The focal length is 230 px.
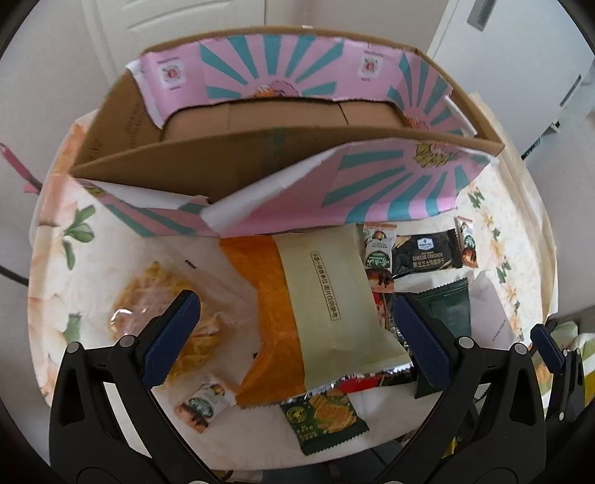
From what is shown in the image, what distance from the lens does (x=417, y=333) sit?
7.9 centimetres

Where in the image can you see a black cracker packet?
(428, 255)

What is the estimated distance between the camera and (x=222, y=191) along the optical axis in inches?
4.80

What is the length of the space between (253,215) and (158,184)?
68 mm

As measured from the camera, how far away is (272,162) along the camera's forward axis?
4.28 inches

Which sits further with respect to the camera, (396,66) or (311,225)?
(396,66)

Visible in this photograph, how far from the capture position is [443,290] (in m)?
0.14

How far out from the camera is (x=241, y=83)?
0.697ft

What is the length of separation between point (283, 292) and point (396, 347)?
0.07 meters

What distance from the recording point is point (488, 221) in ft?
0.69

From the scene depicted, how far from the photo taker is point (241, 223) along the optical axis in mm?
163

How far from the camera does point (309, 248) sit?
13.4 cm

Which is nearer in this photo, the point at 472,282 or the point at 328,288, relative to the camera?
the point at 328,288

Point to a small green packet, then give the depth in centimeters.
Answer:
[324, 417], 11.9 centimeters

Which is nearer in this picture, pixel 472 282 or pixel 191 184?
pixel 191 184

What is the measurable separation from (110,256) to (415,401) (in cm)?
29.8

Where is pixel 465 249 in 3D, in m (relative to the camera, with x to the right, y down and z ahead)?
(0.168, 0.023, 0.185)

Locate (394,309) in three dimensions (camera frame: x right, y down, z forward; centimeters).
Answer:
(4.8, 4.2, 10.3)

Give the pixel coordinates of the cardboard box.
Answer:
(283, 164)

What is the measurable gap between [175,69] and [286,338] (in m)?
0.26

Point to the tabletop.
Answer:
(521,238)
